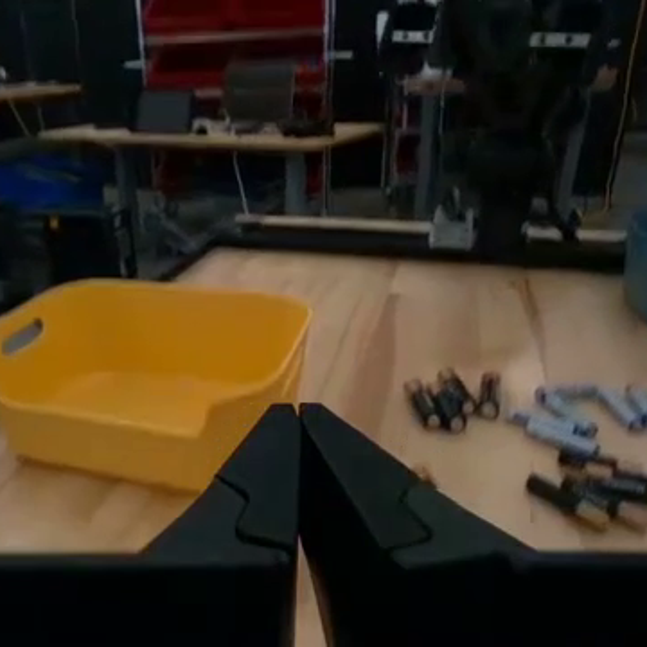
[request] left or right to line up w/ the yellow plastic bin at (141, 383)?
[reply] Left.
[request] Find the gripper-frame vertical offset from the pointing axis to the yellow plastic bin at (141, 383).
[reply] Down by 5.5 inches.
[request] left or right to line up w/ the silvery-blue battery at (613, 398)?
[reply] Right.
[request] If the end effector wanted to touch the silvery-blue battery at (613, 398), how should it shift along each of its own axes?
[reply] Right by 9.9 inches, down by 5.0 inches and forward by 10.6 inches.
